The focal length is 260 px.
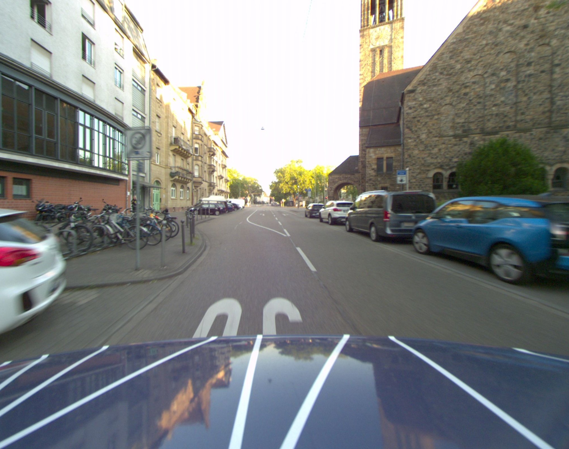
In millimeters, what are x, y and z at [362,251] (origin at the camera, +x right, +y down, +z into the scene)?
(2427, 834, 8668)

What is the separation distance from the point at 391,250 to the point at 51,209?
15938 millimetres

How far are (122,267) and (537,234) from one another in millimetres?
7282

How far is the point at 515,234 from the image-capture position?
4.82 meters

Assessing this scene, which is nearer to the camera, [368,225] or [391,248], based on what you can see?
[391,248]

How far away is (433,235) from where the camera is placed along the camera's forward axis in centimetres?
688

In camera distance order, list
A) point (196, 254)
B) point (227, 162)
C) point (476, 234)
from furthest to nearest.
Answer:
point (227, 162) → point (196, 254) → point (476, 234)

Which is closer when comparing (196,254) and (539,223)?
(539,223)

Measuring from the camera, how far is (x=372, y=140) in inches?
1045

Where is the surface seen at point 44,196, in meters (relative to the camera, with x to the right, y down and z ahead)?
(-13.05, -1.53, 12.56)

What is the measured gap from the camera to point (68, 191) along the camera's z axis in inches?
562

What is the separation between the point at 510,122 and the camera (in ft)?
64.8

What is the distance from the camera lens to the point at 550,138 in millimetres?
19085

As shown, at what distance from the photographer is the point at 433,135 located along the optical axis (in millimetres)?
21271

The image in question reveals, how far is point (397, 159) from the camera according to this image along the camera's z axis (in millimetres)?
24444

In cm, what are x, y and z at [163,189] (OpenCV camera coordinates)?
(-1425, -406, 2829)

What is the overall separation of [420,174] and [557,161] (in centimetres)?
797

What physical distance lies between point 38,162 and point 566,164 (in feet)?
104

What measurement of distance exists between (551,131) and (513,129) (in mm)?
1946

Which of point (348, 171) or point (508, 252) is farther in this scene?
point (348, 171)

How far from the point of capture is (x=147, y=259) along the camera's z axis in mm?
6616

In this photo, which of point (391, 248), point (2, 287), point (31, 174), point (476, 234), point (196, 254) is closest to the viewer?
point (2, 287)

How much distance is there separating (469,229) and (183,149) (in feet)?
104
